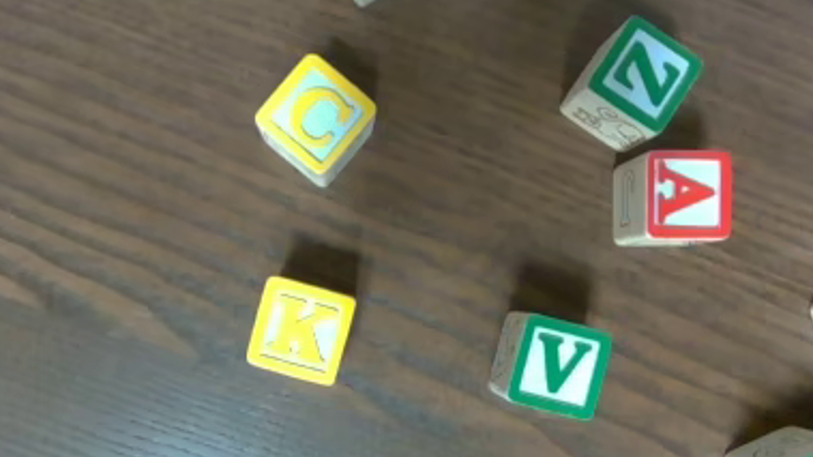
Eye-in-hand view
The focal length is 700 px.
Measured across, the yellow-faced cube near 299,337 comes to 3.0 cm.
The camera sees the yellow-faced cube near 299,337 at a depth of 22.8 cm.
